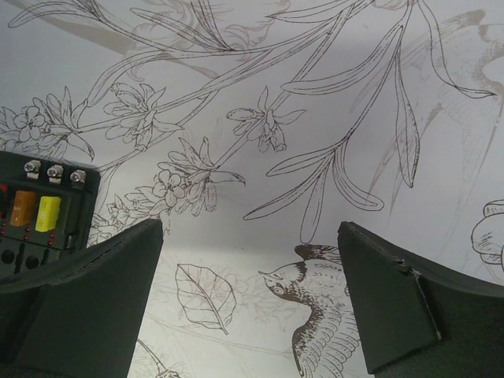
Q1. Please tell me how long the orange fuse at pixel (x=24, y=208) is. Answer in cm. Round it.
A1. Maybe 2 cm.

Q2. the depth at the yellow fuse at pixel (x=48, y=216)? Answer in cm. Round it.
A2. Approximately 17 cm.

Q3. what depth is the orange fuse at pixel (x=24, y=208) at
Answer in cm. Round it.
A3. I'd say 17 cm.

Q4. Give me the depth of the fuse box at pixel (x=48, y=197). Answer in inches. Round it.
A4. Roughly 7 in.

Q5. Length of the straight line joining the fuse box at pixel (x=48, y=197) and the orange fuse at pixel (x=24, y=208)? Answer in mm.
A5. Close to 15 mm.

